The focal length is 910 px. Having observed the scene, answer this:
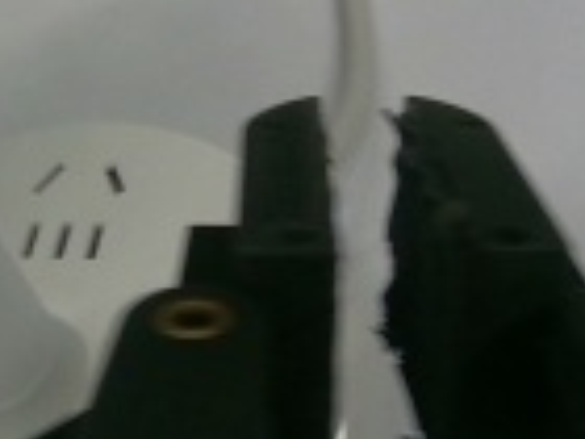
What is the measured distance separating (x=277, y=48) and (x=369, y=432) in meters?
0.105

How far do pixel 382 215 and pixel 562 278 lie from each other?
122 mm

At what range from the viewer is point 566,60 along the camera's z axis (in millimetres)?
219

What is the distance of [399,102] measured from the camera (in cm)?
21.9

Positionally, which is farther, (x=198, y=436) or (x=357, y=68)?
(x=357, y=68)

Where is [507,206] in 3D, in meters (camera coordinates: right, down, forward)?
(0.020, -0.001, 0.085)

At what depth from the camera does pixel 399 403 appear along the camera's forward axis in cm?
17.8

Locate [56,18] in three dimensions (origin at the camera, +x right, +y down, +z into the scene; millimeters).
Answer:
(-67, -57, 253)

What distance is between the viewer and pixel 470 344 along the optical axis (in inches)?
3.19

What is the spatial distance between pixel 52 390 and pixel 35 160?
2.27 inches

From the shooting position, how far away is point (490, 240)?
8.0 cm

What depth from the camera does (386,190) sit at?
0.204 meters

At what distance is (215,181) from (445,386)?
98mm

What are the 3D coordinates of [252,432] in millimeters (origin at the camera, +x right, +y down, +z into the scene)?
(-3, 14, 62)

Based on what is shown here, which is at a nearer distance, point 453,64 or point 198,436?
point 198,436

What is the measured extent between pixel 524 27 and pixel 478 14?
12 mm

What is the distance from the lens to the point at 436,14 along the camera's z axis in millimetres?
233

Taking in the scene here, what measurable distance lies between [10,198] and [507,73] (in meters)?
0.120

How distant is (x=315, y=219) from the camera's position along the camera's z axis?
0.085 metres

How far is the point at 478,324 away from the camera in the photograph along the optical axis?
80mm
